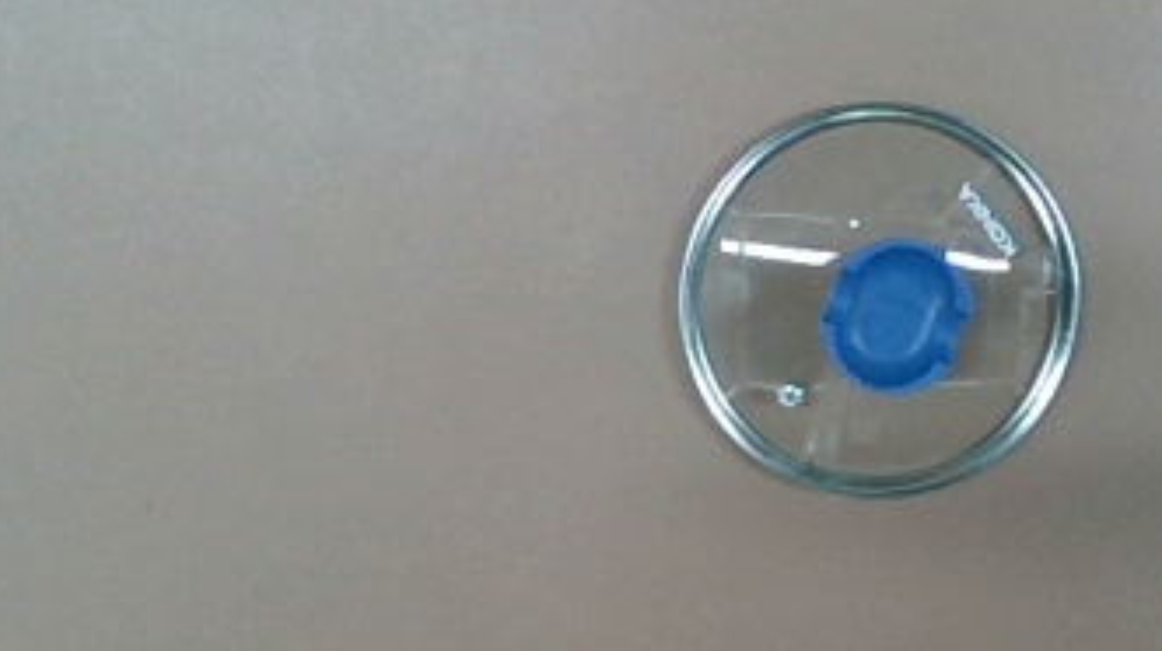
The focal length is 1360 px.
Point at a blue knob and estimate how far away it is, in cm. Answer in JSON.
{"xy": [897, 313], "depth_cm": 54.1}
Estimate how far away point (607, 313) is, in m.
0.59
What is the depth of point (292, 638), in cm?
61.2
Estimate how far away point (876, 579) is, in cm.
61.3
